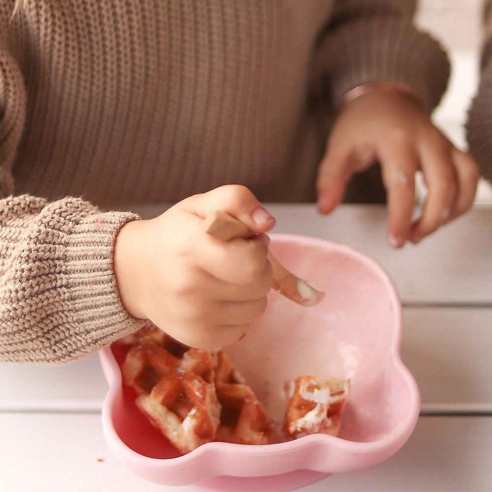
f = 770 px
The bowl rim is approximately 11.9 cm in width.
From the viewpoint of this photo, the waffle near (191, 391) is 32.9 cm away.
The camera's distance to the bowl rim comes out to 30.0 cm.
